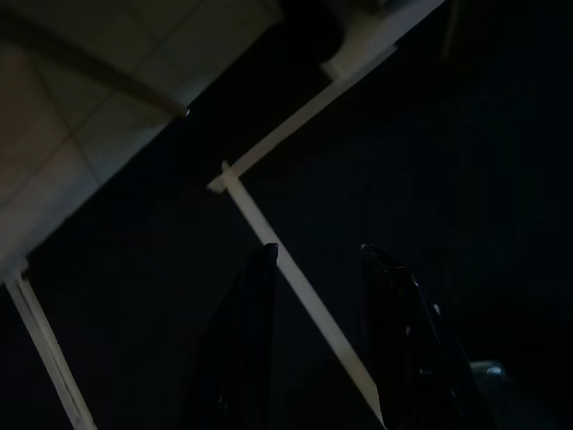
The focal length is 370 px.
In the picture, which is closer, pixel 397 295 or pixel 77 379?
pixel 397 295

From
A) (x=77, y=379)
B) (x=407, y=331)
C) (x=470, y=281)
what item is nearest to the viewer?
(x=407, y=331)

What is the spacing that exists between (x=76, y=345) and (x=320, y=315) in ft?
2.051

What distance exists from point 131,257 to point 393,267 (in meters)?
0.878

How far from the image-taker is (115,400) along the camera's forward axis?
0.848 m

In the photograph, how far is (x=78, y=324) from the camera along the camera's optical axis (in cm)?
90.1

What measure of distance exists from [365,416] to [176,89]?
807 millimetres

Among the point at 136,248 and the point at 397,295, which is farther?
the point at 136,248

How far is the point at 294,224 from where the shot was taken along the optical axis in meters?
0.742

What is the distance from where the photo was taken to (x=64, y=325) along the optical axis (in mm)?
915

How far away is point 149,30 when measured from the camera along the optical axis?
0.905m

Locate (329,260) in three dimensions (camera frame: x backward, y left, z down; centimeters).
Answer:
(-71.7, -7.7, 9.1)

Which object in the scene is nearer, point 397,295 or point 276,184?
point 397,295

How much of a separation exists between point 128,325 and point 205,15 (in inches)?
29.41

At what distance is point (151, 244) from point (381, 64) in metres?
0.632

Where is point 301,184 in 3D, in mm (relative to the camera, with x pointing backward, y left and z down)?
(-743, -24, -58)

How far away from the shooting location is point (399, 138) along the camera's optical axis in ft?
2.273

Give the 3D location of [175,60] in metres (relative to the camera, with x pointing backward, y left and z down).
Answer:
(-0.873, 0.273, -0.366)

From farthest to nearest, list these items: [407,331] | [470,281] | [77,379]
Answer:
[77,379], [470,281], [407,331]

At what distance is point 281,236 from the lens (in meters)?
0.748

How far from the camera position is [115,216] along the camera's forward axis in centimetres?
89.1

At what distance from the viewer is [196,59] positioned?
0.853 metres

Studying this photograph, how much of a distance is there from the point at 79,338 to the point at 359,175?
0.777m
